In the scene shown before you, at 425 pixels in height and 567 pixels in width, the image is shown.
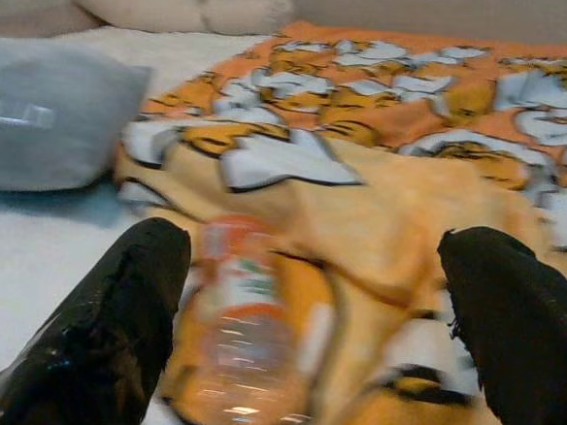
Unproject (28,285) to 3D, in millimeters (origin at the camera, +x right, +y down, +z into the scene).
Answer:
(-210, 60, 325)

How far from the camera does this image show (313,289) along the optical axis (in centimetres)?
26.2

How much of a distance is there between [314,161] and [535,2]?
3.176 ft

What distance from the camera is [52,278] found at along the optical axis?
1.083 feet

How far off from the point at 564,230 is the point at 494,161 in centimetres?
13.3

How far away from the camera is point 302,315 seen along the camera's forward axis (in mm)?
248

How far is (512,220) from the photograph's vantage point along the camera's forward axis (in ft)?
0.887

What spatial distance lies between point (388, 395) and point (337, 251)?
0.103 metres

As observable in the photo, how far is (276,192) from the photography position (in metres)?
0.308

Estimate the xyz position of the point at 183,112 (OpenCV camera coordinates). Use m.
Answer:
(-0.159, -0.159, 0.620)

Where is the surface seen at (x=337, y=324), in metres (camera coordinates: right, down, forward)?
(0.033, 0.068, 0.239)

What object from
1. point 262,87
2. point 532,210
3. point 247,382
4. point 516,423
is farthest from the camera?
point 262,87

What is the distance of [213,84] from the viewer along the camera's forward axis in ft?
2.406

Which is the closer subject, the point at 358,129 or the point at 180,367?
the point at 180,367

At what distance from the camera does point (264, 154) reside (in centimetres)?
33.2

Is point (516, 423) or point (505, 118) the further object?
point (505, 118)

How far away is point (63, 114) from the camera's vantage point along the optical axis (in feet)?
1.228

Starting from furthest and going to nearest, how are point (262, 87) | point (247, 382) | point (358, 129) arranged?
1. point (262, 87)
2. point (358, 129)
3. point (247, 382)

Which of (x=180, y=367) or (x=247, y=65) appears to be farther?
(x=247, y=65)

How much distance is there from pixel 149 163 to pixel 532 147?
0.457 metres

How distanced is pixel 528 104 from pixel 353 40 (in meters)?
0.513

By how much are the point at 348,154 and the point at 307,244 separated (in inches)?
4.80

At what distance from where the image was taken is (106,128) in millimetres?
401
